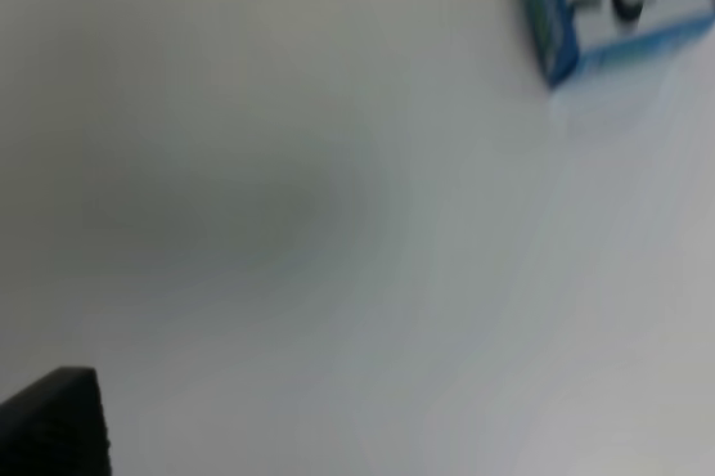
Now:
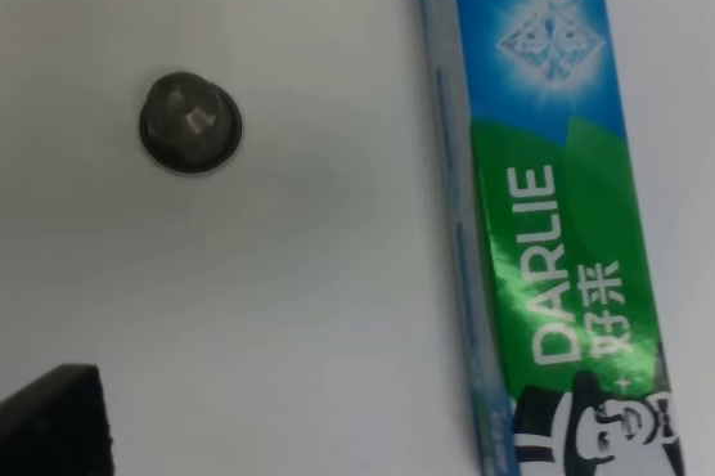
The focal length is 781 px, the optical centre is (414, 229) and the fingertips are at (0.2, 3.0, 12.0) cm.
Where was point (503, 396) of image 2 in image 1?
out of view
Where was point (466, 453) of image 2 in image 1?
[528, 59]
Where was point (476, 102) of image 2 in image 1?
out of view
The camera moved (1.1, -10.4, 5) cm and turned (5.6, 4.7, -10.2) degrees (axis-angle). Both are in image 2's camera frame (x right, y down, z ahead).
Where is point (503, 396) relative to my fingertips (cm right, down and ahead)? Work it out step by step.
Match in image 1: out of view, so can't triangulate
Depth ≈ 24.7 cm
Right of the camera = (x - centre x) * depth / focal length = (503 - 414) * 24.7 / 781 = 2.8 cm
Down from the camera = (y - centre y) * depth / focal length = (396 - 229) * 24.7 / 781 = 5.3 cm
From the fingertips = (right, down, depth) - fingertips = (2.8, 5.3, 24.7) - (0.2, 3.0, 12.0) = (2.6, 2.3, 12.7) cm
Between the fingers? no
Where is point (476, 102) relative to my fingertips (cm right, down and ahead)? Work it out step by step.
Match in image 1: out of view, so can't triangulate
Depth ≈ 25.9 cm
Right of the camera = (x - centre x) * depth / focal length = (476 - 414) * 25.9 / 781 = 2.1 cm
Down from the camera = (y - centre y) * depth / focal length = (102 - 229) * 25.9 / 781 = -4.2 cm
From the fingertips = (right, down, depth) - fingertips = (2.1, -4.2, 25.9) - (0.2, 3.0, 12.0) = (1.9, -7.2, 13.9) cm
Between the fingers? no
